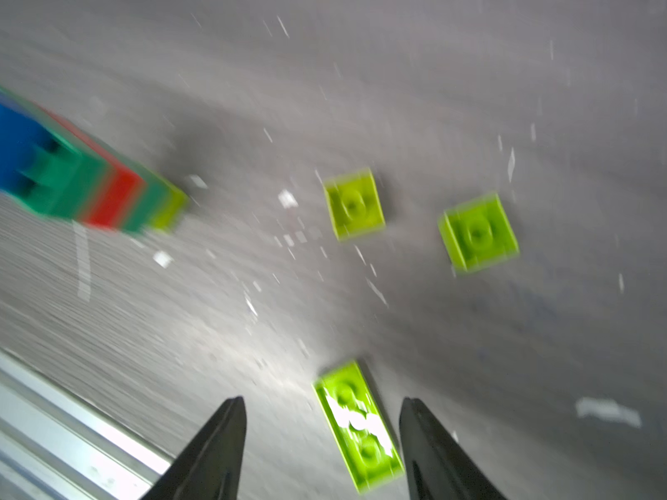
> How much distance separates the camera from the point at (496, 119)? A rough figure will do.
It's 8 inches away.
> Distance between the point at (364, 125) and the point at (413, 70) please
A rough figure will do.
They're about 2 inches apart.
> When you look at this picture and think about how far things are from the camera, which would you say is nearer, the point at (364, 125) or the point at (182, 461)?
That's the point at (182, 461).
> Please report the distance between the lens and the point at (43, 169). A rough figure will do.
5 inches, roughly.
